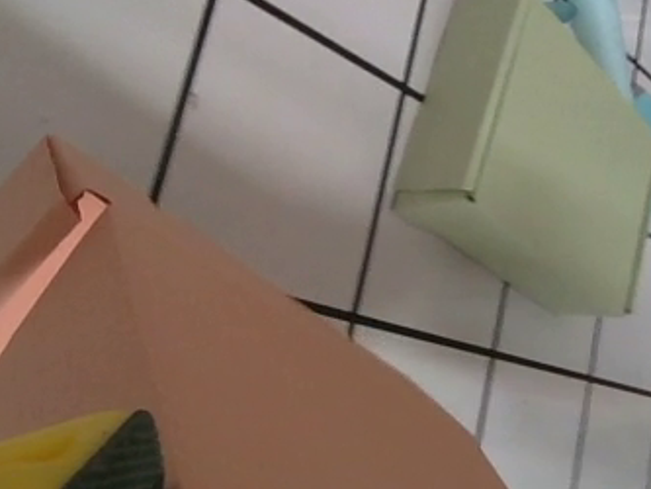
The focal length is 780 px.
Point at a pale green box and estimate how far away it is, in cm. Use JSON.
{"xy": [530, 163], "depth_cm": 33.3}
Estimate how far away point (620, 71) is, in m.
0.438
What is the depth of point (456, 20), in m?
0.354
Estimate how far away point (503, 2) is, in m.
0.337
